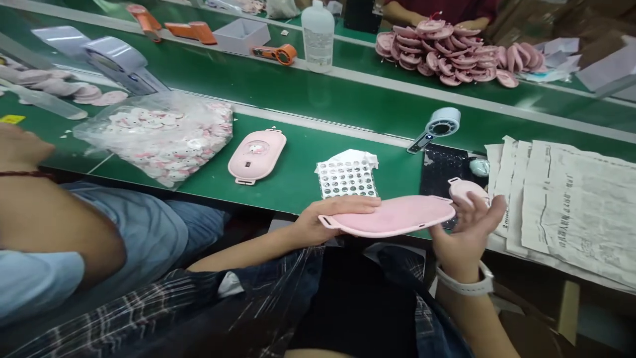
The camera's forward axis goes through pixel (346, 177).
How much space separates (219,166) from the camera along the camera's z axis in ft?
1.176

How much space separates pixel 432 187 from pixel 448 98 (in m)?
0.521

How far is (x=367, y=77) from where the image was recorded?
1.980 feet

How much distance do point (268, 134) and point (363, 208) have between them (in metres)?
0.342

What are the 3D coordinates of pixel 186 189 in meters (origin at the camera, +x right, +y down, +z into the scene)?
(-0.337, 0.034, 0.326)

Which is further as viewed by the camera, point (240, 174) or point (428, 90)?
point (428, 90)

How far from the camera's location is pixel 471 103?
604 mm

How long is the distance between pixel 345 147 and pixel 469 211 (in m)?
0.322

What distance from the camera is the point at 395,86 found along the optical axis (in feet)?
2.012

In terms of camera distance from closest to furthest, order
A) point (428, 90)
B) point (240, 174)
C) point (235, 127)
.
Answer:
point (240, 174) → point (235, 127) → point (428, 90)

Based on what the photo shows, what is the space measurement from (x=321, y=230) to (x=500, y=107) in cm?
90.1

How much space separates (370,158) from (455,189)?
221 mm

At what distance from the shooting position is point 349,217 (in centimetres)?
17.8

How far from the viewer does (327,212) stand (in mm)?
188

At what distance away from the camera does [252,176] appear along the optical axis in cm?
33.1

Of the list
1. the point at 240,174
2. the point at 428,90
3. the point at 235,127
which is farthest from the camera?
the point at 428,90

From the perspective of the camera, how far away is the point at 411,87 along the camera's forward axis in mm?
619

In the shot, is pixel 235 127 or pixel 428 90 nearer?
pixel 235 127

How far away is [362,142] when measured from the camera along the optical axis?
43.8 centimetres

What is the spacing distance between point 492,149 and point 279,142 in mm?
577

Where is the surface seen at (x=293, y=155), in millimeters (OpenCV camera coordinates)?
(-130, -73, 387)

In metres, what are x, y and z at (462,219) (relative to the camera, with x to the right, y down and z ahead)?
(0.205, 0.096, 0.270)
